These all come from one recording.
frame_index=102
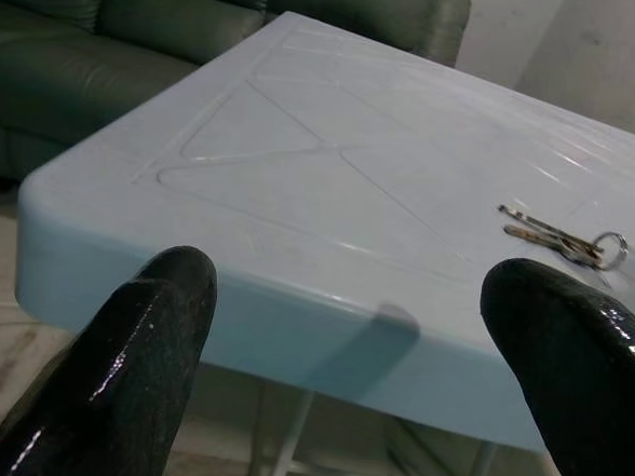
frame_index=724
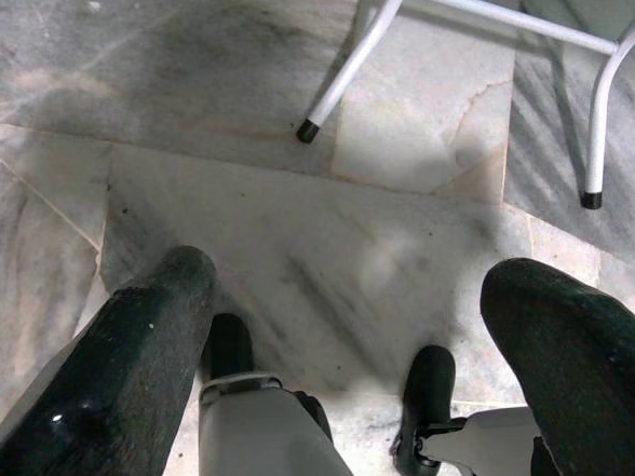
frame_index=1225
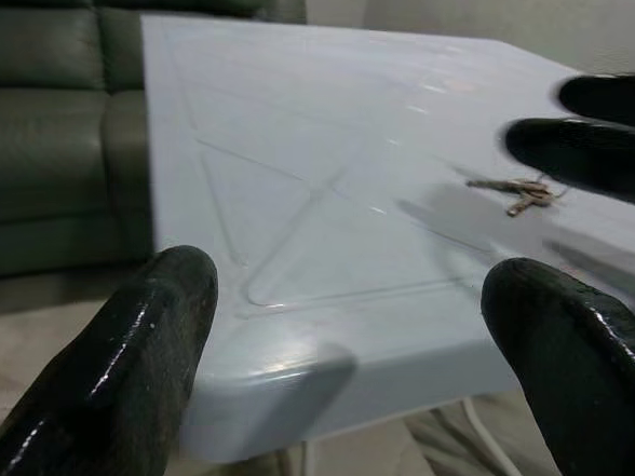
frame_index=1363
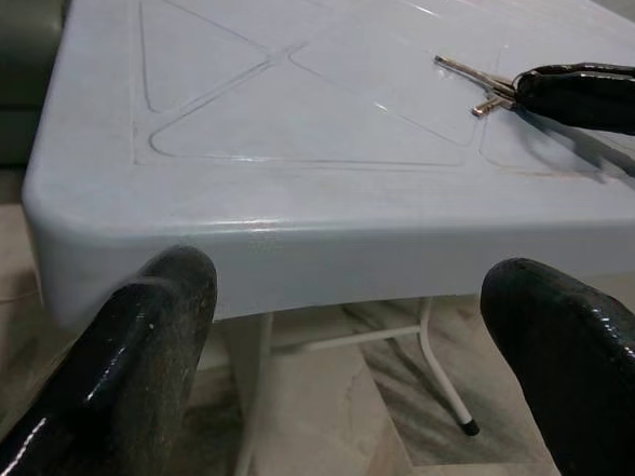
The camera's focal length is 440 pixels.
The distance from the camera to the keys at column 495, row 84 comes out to 290 mm.
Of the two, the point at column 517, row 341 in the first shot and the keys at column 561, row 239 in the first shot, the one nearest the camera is the point at column 517, row 341 in the first shot.
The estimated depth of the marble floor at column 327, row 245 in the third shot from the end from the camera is 679 mm.
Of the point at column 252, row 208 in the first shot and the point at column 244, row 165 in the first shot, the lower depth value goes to the point at column 252, row 208 in the first shot.
